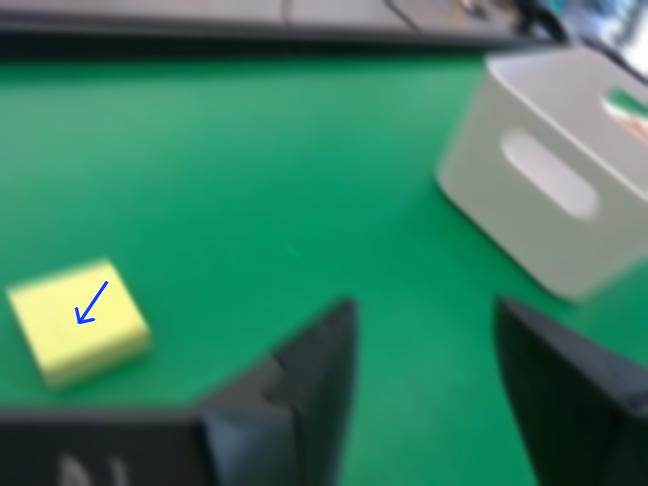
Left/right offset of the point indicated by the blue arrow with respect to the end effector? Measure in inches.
4.2 inches to the left
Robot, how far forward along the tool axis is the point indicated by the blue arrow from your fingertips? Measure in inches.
Approximately 1.0 inches
